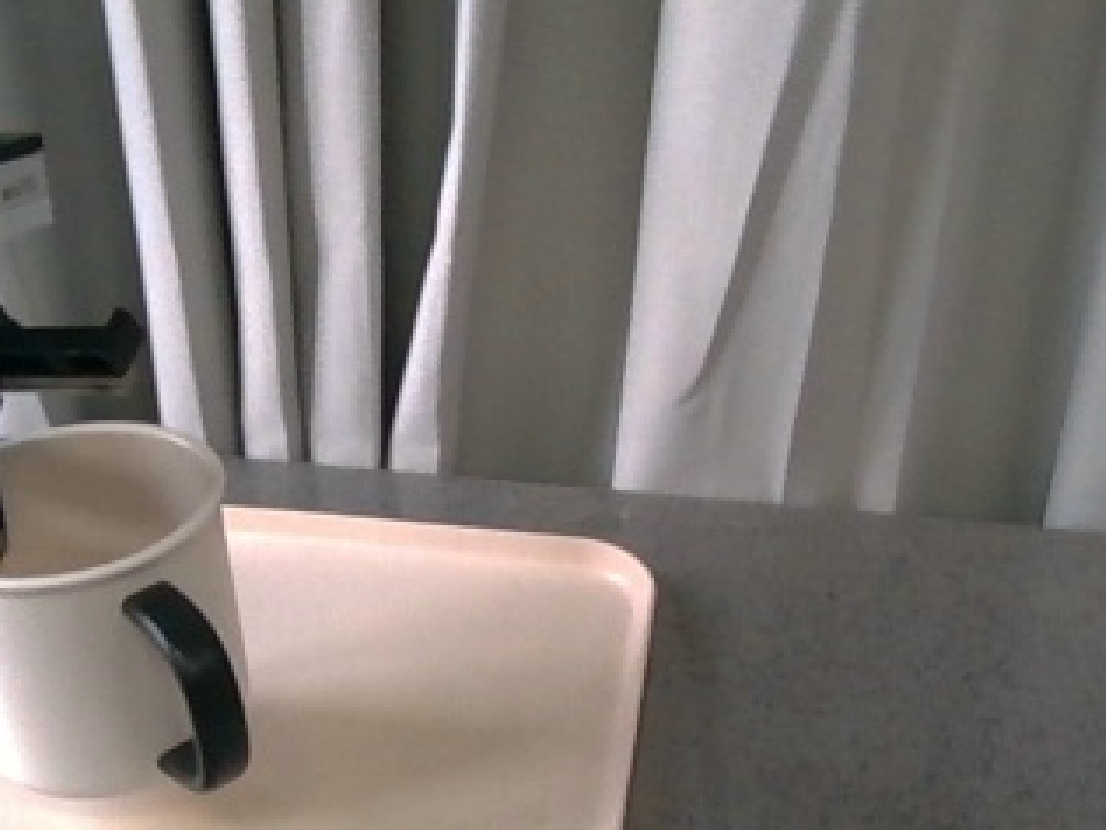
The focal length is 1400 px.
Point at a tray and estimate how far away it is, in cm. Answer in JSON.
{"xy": [425, 807], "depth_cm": 46.2}
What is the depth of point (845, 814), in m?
0.460
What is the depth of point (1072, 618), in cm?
55.4
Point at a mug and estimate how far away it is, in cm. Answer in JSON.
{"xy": [99, 639], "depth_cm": 38.8}
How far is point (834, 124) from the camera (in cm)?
50.7
